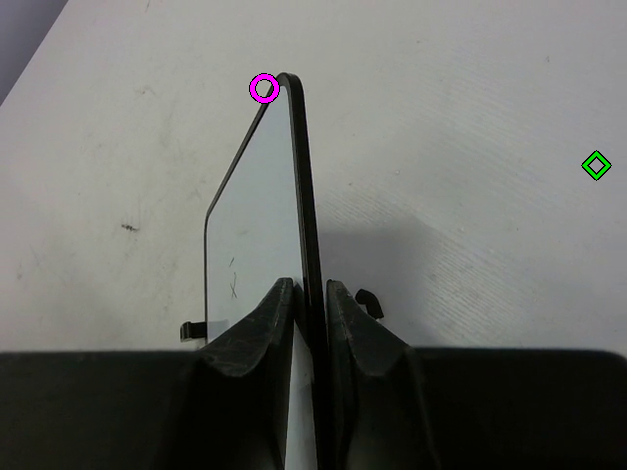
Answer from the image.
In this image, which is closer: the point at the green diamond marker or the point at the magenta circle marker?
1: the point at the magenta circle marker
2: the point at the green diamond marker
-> 2
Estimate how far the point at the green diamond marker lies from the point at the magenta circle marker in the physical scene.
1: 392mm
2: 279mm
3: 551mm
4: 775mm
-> 2
